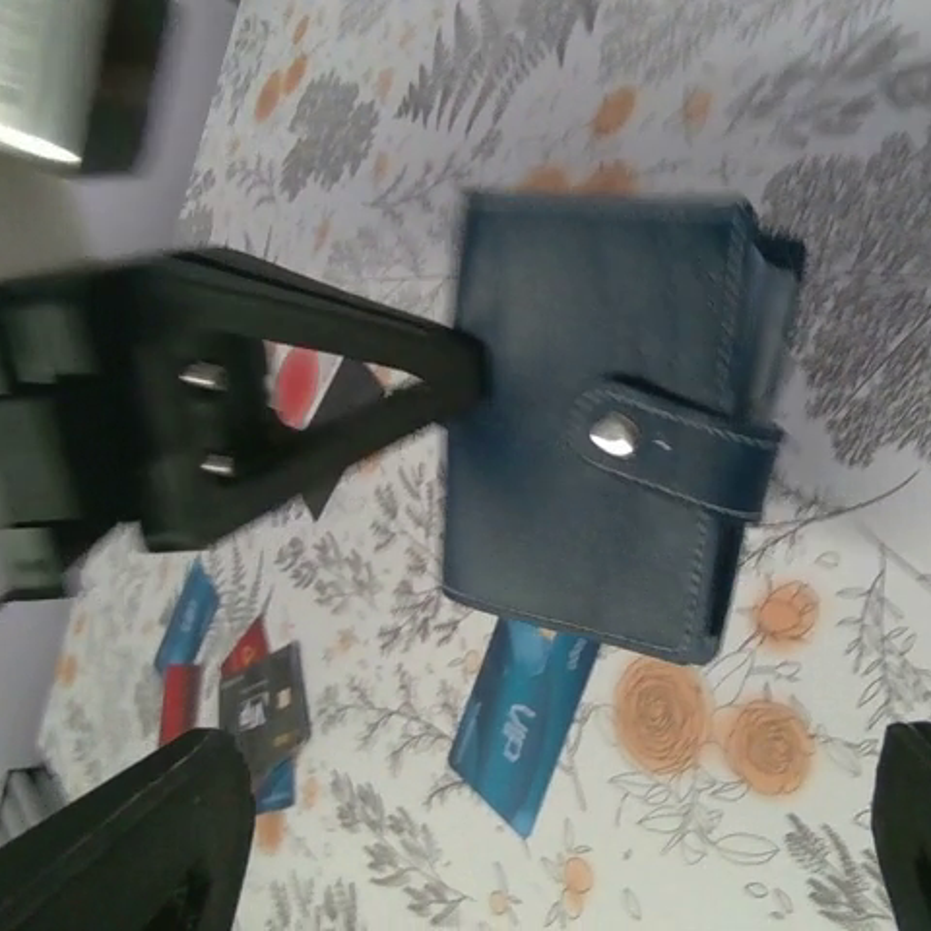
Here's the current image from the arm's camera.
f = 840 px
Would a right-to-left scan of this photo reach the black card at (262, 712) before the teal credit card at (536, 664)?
no

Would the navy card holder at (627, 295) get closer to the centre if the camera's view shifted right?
yes

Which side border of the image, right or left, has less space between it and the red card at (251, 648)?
left

